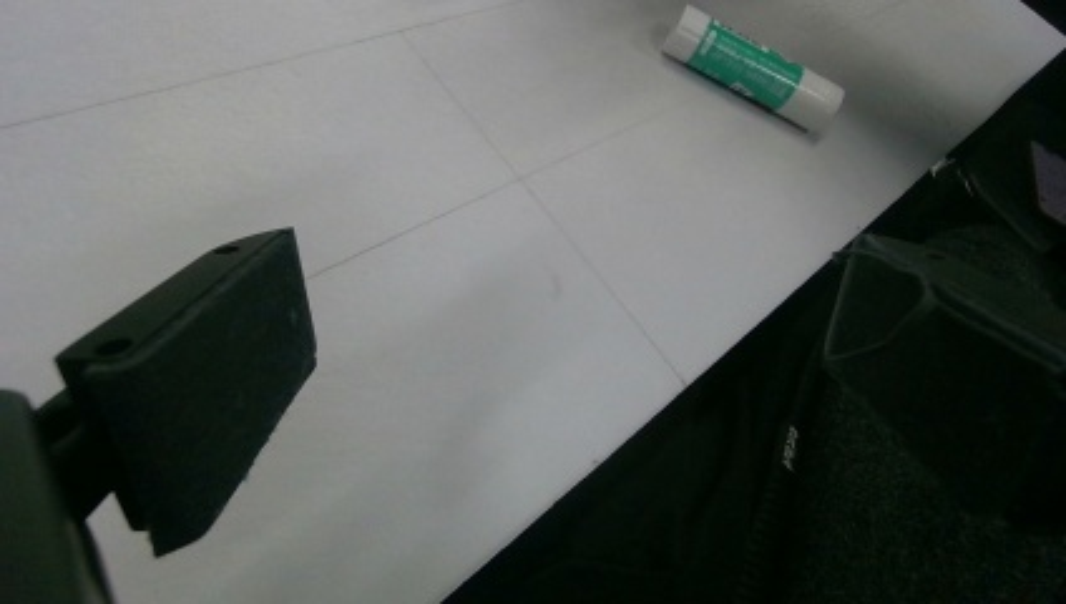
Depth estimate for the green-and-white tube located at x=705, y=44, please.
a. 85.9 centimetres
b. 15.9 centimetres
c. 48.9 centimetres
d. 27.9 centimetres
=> d
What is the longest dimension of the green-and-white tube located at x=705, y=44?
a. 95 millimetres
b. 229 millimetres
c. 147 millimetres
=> a
